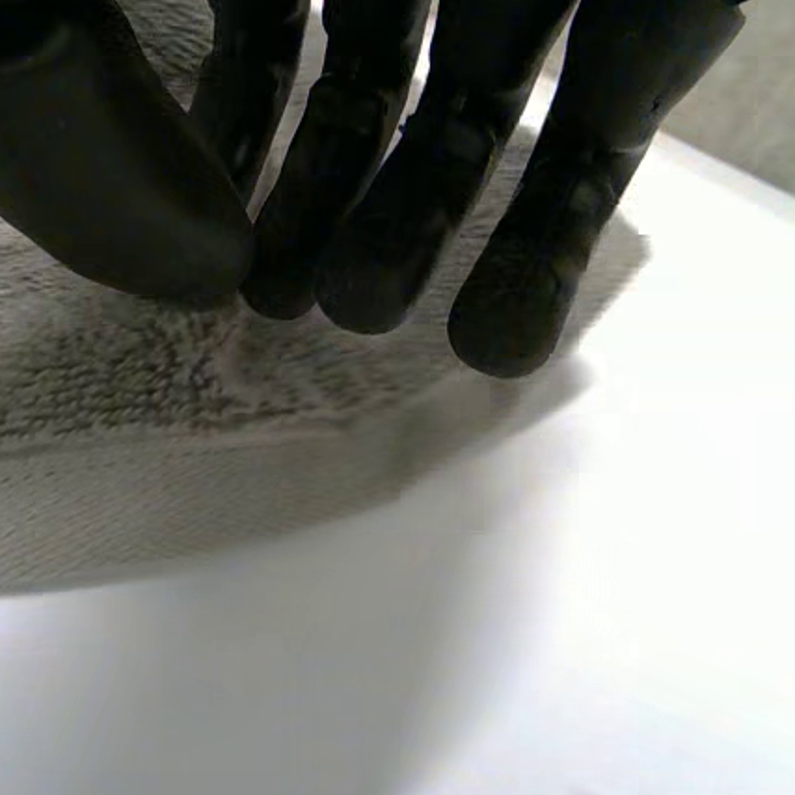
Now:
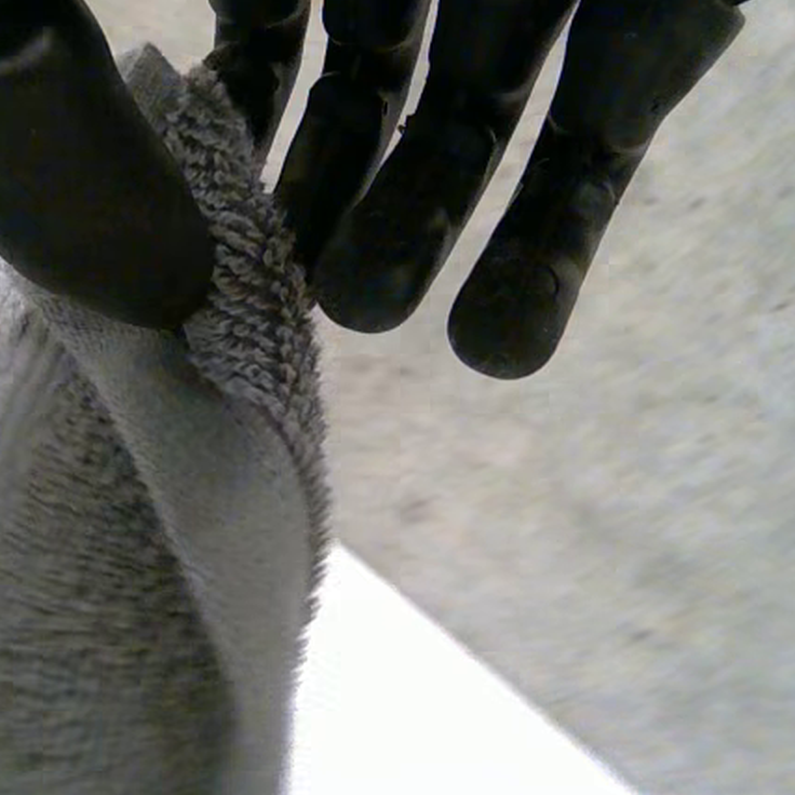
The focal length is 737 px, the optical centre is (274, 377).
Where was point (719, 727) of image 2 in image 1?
out of view
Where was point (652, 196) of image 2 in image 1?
out of view
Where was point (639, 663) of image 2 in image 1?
out of view
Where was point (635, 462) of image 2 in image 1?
out of view
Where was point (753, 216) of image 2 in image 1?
out of view
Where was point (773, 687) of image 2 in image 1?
out of view
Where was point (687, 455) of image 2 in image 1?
out of view
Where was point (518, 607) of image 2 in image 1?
out of view
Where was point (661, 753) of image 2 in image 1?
out of view
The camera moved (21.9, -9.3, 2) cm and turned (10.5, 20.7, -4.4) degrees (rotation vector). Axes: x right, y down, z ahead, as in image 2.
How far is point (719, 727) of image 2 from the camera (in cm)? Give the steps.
In image 1: out of view, so can't triangulate
Depth ≈ 55.2 cm
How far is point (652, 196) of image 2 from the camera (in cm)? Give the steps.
In image 1: out of view, so can't triangulate
Depth ≈ 56.4 cm
